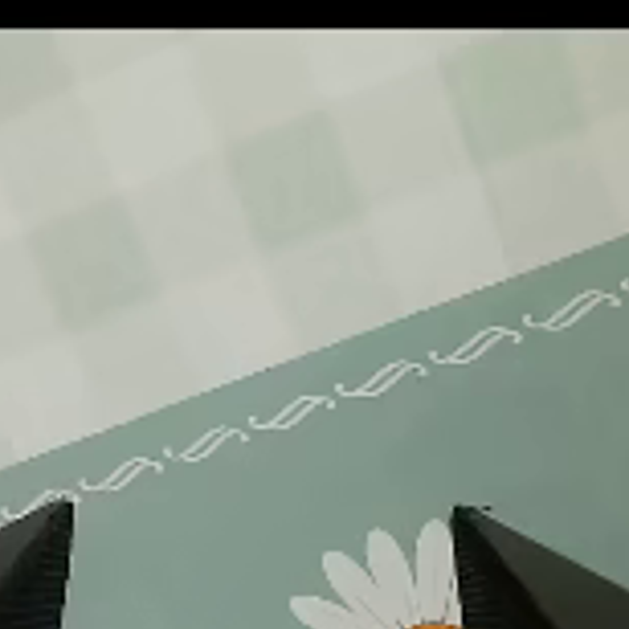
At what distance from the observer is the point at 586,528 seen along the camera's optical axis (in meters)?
0.360

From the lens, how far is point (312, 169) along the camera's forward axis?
34.6 centimetres

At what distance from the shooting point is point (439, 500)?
361 mm

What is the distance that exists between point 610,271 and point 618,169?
3.5 cm

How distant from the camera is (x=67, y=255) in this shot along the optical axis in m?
0.356

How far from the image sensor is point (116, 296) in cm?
35.7

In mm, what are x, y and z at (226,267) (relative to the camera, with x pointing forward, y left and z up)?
(353, 31, 17)

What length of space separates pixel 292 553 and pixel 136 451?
7.0 cm

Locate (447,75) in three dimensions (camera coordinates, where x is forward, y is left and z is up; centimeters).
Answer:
(33.9, -4.4, 8.0)

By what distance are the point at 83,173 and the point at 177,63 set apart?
2.01 inches

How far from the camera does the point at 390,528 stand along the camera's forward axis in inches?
14.32

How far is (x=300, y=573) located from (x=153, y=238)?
0.137 m

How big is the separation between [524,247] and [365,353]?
0.218ft

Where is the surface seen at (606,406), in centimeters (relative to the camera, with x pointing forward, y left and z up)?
(35.3, -10.4, -3.3)

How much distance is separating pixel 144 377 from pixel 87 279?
0.041 meters

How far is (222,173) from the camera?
34.8 centimetres

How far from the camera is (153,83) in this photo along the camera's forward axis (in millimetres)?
345

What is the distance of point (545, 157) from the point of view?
34.1cm
